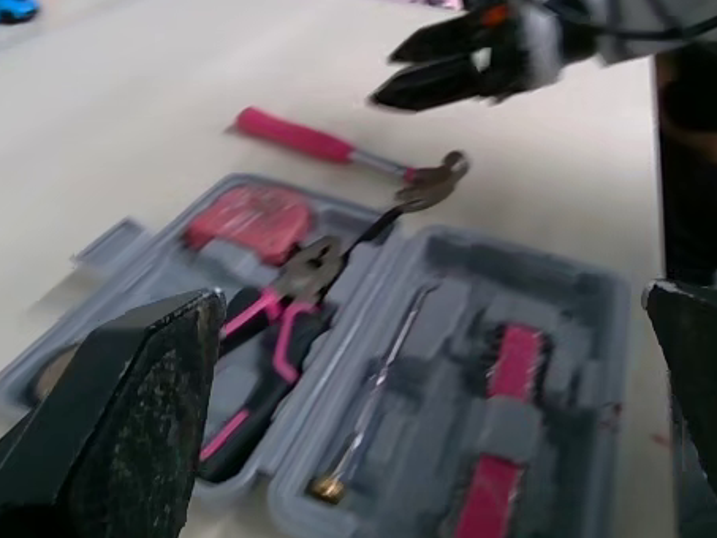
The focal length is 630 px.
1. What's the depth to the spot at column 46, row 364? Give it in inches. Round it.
approx. 11 inches
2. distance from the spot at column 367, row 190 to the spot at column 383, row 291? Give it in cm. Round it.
approx. 12 centimetres
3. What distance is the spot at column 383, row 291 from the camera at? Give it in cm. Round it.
approx. 31 centimetres
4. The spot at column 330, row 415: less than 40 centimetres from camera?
yes
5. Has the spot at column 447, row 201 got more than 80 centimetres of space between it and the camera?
no
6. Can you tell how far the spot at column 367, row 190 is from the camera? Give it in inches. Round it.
approx. 16 inches
